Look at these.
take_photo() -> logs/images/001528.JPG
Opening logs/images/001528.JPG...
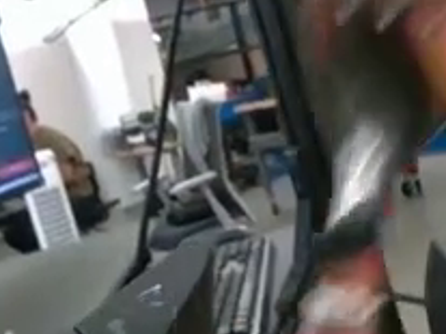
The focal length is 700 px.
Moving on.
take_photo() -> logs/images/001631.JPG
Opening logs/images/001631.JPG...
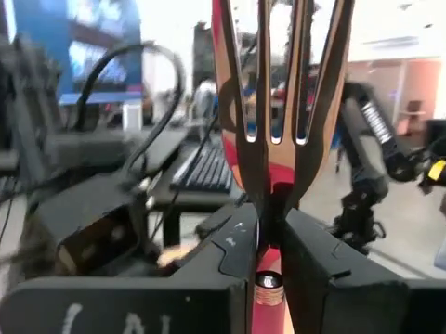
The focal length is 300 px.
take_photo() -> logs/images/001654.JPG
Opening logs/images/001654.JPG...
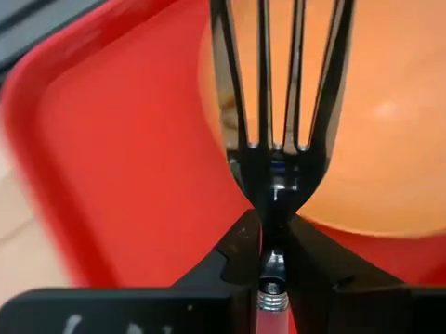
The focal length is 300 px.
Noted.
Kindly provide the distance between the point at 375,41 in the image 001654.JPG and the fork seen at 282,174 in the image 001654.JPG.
0.23 m
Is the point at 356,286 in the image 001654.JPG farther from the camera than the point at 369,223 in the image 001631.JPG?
no
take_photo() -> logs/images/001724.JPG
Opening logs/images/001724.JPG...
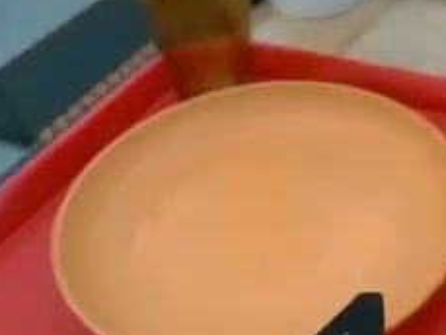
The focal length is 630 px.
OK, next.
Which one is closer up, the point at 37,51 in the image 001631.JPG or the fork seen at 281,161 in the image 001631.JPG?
the fork seen at 281,161 in the image 001631.JPG
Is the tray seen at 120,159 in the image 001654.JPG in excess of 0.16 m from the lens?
yes
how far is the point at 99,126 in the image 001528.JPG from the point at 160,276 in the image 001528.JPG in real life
4.93 m
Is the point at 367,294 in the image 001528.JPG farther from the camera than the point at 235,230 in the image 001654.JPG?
yes
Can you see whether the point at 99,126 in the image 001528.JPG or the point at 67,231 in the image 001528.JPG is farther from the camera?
the point at 99,126 in the image 001528.JPG
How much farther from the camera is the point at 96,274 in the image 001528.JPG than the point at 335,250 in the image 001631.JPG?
0.90 m
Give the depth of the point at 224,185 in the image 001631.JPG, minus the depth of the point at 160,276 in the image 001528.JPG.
0.67 m
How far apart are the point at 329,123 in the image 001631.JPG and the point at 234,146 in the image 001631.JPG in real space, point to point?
0.03 m
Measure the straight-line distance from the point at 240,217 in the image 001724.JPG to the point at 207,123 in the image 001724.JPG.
0.09 m
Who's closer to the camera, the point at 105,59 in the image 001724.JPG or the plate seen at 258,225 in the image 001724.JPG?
the plate seen at 258,225 in the image 001724.JPG
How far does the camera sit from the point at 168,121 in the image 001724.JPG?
0.48 m
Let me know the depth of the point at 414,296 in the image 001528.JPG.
3.00 m
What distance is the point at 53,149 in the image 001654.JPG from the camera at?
0.28 m
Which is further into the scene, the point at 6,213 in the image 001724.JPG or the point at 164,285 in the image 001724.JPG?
the point at 6,213 in the image 001724.JPG
